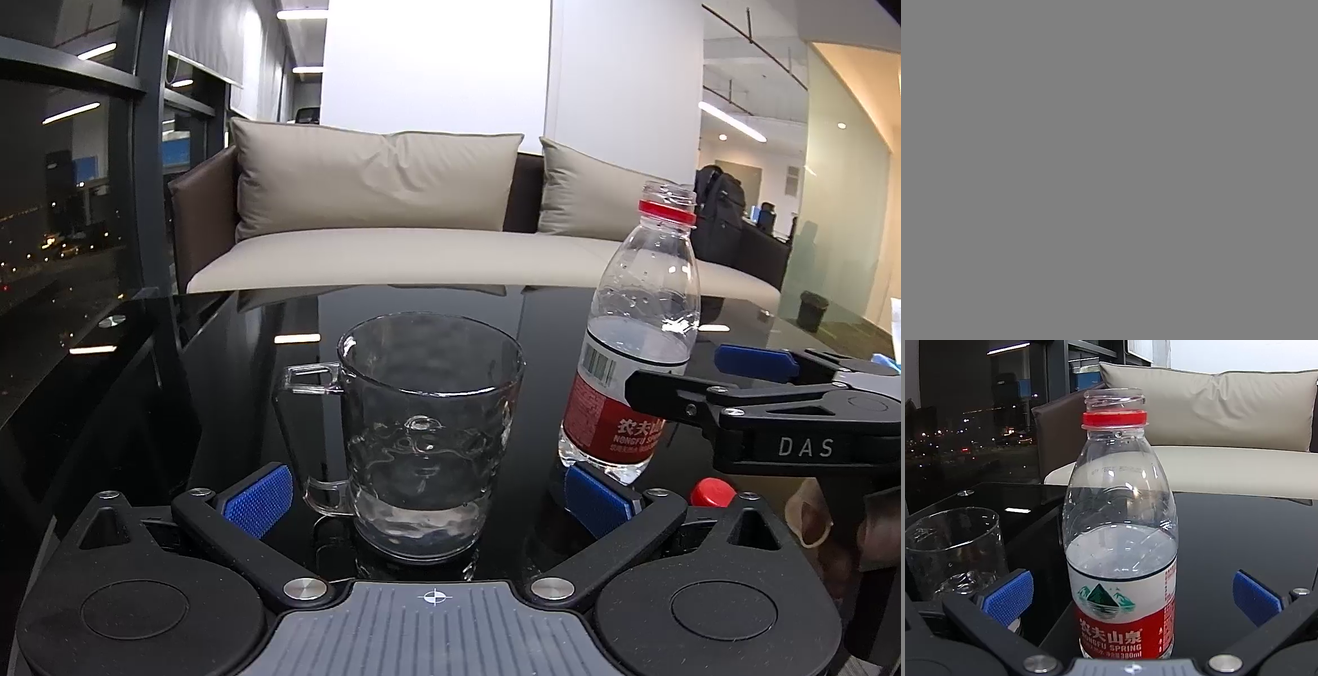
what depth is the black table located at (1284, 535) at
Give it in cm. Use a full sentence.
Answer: From the viewpoint of this photo, the black table located at (1284, 535) is 37.4 cm away.
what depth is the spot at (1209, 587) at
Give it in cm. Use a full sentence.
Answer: From the viewpoint of this photo, the spot at (1209, 587) is 28.7 cm away.
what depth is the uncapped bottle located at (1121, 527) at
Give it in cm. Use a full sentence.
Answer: From the viewpoint of this photo, the uncapped bottle located at (1121, 527) is 14.6 cm away.
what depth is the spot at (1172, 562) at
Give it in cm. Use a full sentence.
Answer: From the viewpoint of this photo, the spot at (1172, 562) is 16.0 cm away.
